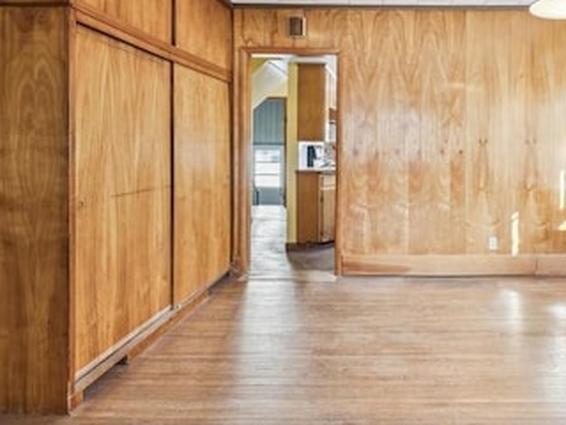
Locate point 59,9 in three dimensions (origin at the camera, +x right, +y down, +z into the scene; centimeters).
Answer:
(-110, -104, 270)

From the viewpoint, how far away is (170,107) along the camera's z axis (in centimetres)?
394

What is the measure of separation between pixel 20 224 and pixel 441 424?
2.34 m

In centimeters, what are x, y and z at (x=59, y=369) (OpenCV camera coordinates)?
(-108, 77, 292)

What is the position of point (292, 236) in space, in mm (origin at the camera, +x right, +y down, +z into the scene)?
(189, 308, 6993)

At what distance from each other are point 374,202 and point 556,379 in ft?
9.05

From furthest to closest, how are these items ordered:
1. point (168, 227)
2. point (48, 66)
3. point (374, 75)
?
point (374, 75)
point (168, 227)
point (48, 66)

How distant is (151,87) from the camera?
12.0 ft

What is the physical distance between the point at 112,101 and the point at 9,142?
1.94 ft

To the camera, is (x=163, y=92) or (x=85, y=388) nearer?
(x=85, y=388)

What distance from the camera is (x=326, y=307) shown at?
433cm

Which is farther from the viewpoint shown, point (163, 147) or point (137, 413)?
point (163, 147)

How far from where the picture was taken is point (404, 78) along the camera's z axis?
194 inches

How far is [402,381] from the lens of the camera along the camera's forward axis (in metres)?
2.90

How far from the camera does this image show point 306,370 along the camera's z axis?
3168mm

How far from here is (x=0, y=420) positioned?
116 inches

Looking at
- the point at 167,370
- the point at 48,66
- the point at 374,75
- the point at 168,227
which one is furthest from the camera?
the point at 374,75

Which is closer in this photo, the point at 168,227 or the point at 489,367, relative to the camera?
the point at 489,367

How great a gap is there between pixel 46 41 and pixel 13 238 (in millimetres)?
1010

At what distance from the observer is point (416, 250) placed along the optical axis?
5134 millimetres

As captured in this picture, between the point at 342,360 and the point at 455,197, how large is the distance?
249 centimetres

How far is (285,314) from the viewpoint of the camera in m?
4.21

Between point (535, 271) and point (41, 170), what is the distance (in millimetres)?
4423
